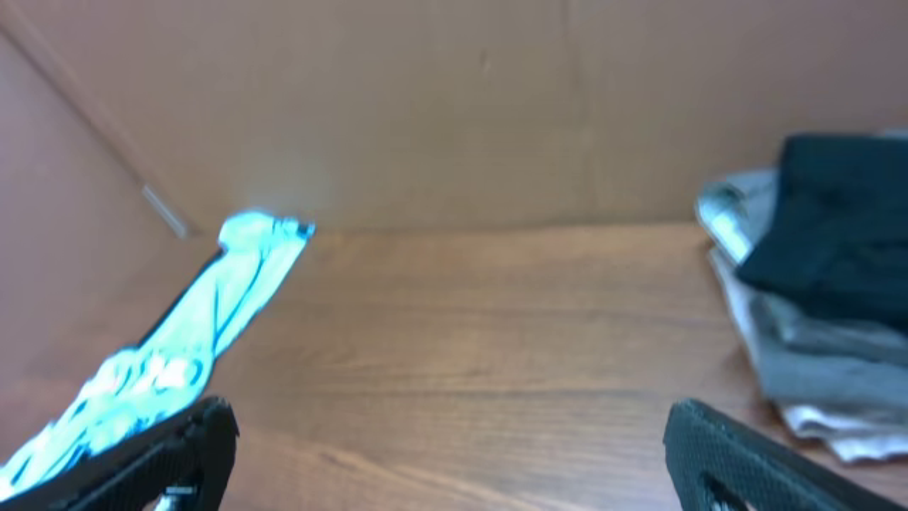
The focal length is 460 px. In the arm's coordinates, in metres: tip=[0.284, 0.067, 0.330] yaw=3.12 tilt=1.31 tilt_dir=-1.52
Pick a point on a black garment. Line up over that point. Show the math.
Black garment: pixel (827, 260)
Going straight down, the gripper lands: below the image
Offset right in the image ≈ 0.234 m
Offset up in the image ≈ 0.209 m
Image right, in the arm's axes = (cos(yaw), sin(yaw)) = (cos(3.12), sin(3.12)) = (-1.000, 0.022)
Image up, in the arm's axes = (-sin(yaw), cos(yaw)) = (-0.022, -1.000)
Move = offset right × image right + offset up × image up = 0.234 × (-1.000, 0.022) + 0.209 × (-0.022, -1.000) = (-0.239, -0.204) m
Target = tip + move = (0.284, 0.067) + (-0.239, -0.204) = (0.045, -0.137) m
Length of the move = √((-0.239)² + (-0.204)²) = 0.314 m
Lined up before moving (within 0.02 m)? 0.314 ≥ 0.02, so no
